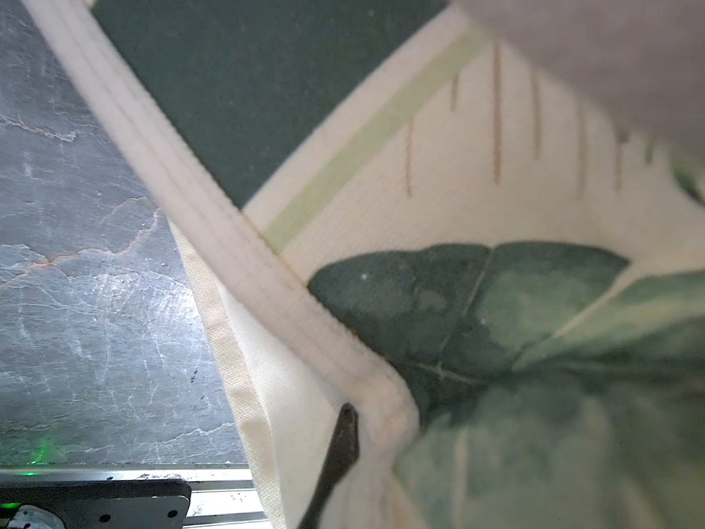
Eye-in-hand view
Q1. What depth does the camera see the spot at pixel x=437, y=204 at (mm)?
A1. 55mm

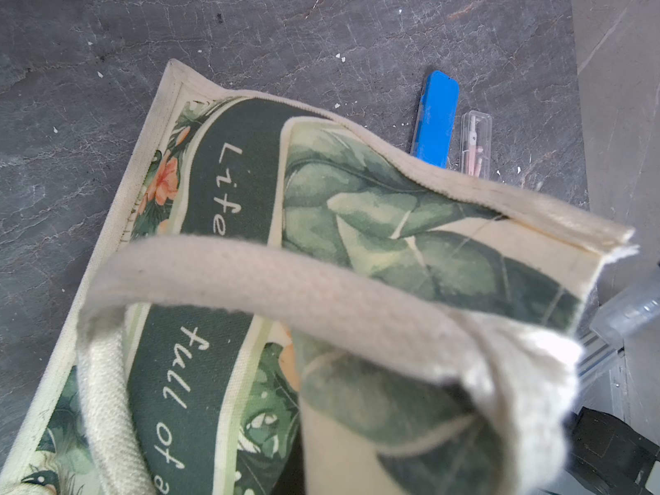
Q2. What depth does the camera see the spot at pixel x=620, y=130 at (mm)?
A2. 487mm

